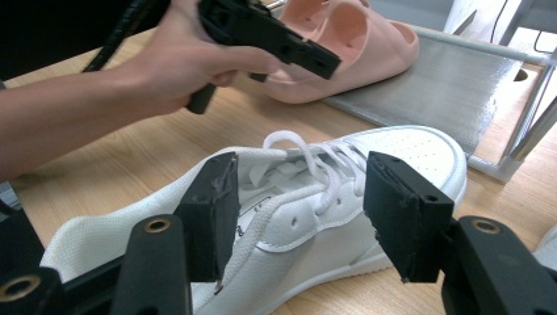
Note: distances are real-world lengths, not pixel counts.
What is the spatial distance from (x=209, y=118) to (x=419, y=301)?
10.62 inches

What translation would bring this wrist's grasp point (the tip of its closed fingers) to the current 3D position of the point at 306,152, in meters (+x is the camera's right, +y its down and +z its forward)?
(0.007, -0.009, 0.046)

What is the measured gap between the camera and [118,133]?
32.6cm

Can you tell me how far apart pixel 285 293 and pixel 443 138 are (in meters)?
0.161

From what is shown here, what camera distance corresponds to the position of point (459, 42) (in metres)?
0.434

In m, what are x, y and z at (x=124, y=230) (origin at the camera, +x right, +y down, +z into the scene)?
(-0.082, 0.039, 0.152)

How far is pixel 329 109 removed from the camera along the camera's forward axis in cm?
34.1

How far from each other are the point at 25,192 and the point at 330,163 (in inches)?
11.35

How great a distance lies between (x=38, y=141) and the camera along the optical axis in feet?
0.775

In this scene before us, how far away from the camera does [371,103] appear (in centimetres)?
34.2

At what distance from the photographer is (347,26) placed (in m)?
0.403

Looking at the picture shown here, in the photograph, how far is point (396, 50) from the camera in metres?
0.363

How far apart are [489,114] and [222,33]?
0.990 feet

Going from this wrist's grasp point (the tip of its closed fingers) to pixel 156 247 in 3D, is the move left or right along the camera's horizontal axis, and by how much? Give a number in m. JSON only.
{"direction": "left", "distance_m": 0.034}

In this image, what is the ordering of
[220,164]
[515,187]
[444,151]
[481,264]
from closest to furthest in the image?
[481,264] → [220,164] → [444,151] → [515,187]

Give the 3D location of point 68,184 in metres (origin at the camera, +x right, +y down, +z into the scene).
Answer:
(-0.202, 0.027, 0.274)

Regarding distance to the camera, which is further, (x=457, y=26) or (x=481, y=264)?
(x=457, y=26)

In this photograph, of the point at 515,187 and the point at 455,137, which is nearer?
the point at 515,187

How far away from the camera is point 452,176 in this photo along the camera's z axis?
0.192 metres

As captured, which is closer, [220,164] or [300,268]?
[220,164]

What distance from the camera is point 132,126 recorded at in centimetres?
33.4

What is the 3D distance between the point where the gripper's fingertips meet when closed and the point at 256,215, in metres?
0.026

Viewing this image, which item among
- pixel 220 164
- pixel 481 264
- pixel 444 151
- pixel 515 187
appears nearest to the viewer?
pixel 481 264

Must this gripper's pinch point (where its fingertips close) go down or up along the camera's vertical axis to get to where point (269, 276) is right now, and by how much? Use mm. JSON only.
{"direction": "down", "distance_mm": 46}

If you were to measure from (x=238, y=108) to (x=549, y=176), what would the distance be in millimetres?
319

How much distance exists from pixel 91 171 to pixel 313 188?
9.96 inches

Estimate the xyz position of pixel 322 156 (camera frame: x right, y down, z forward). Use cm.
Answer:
(2.9, 0.0, 18.5)
